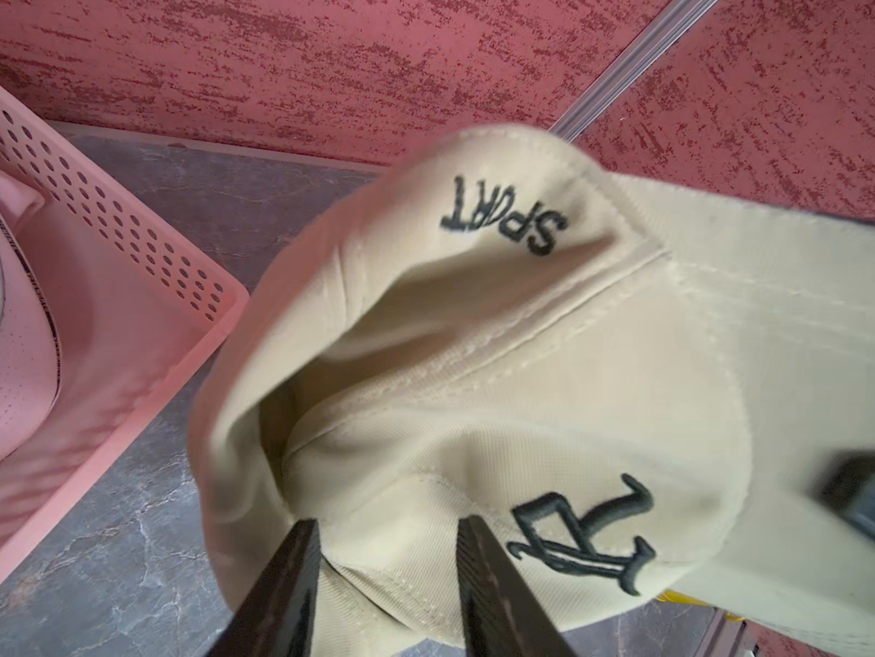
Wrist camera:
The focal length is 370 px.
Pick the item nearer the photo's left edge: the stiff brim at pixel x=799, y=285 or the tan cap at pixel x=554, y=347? the tan cap
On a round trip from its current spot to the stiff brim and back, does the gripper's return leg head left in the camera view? yes
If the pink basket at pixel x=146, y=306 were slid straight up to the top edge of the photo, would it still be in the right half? no
